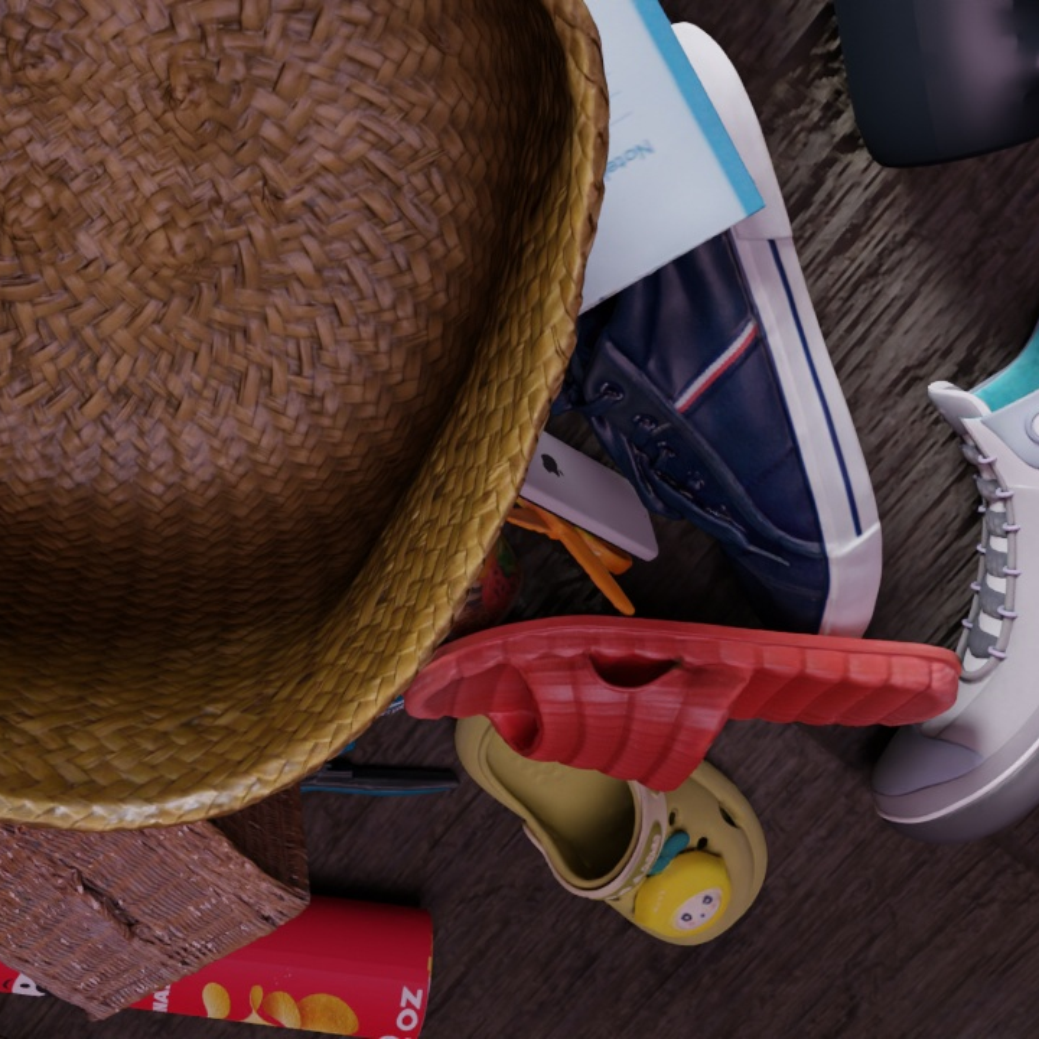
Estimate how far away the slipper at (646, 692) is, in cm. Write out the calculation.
Edges: (416, 675), (925, 721)
Real size across the line of sight ≈ 22.6 cm
Apparent size = √((925 - 416)² + (721 - 675)²) = 511 px
Focal length ≈ 1320 px
Distance from the camera = focal length · real size / apparent size = 1320 · 22.6 / 511 = 58.4 cm
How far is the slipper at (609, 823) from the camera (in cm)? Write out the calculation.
Edges: (465, 771), (763, 831)
Real size across the line of sight ≈ 15.1 cm
Apparent size = √((763 - 465)² + (831 - 771)²) = 304 px
Distance from the camera = focal length · real size / apparent size = 1320 · 15.1 / 304 = 65.6 cm
